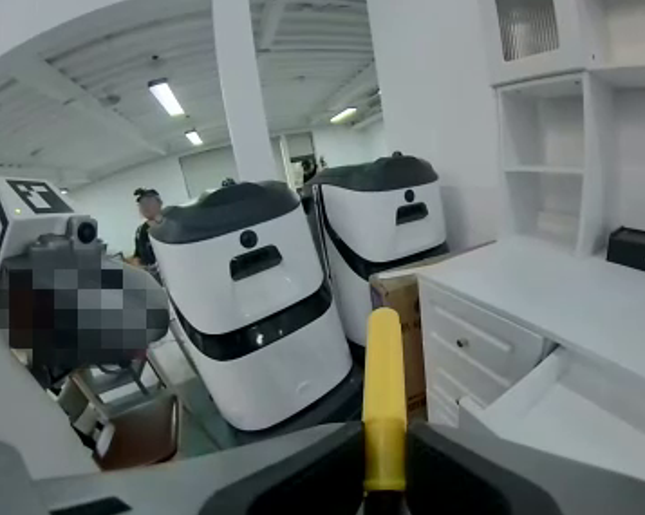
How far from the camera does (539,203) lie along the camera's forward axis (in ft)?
2.547

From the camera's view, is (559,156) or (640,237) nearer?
(640,237)

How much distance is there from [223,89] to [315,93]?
11.421ft

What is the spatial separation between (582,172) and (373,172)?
724 millimetres

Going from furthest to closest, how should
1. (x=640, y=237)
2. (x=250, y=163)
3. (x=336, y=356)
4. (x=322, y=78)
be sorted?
(x=322, y=78) → (x=250, y=163) → (x=336, y=356) → (x=640, y=237)

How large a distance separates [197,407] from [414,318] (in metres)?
1.597

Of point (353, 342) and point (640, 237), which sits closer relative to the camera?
point (640, 237)

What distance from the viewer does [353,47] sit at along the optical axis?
9.961 ft

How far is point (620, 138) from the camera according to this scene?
465 millimetres

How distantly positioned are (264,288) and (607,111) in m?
1.124

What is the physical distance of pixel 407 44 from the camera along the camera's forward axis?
126.7cm

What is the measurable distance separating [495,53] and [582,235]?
568mm

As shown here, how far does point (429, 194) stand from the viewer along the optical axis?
109.1 cm

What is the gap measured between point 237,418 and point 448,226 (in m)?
1.328

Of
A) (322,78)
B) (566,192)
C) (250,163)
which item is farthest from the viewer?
(322,78)

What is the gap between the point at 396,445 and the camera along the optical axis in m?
0.093

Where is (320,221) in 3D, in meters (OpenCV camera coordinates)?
(-0.010, -0.166, 1.273)

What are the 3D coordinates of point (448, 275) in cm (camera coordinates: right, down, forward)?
(31.6, 4.1, 63.5)

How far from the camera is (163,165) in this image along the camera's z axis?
5.076m

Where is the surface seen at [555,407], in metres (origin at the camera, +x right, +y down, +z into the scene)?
(0.393, 0.256, 0.313)

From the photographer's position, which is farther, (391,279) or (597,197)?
(391,279)

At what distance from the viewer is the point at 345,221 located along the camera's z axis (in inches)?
44.47

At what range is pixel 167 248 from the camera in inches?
31.09
